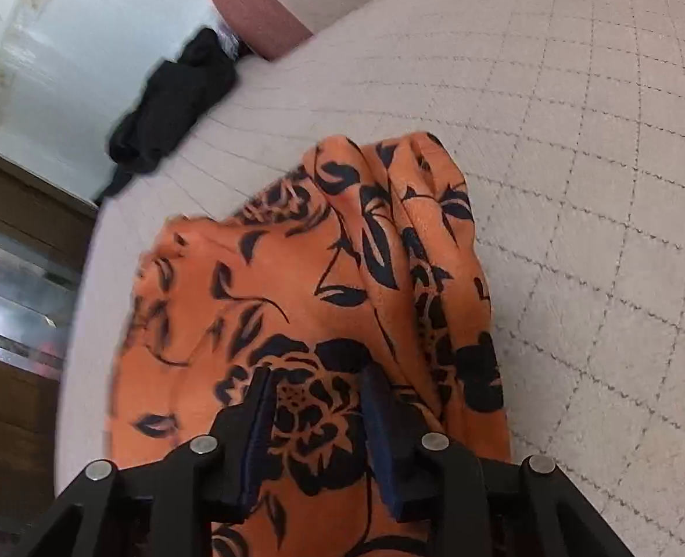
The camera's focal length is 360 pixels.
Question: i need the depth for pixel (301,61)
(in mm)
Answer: 391 mm

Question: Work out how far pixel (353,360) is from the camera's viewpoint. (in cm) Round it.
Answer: 12 cm

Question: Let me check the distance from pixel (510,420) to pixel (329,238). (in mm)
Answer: 109 mm

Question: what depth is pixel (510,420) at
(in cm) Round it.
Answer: 13 cm

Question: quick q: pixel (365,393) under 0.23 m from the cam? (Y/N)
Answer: Y

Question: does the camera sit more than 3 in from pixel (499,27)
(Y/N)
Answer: Y

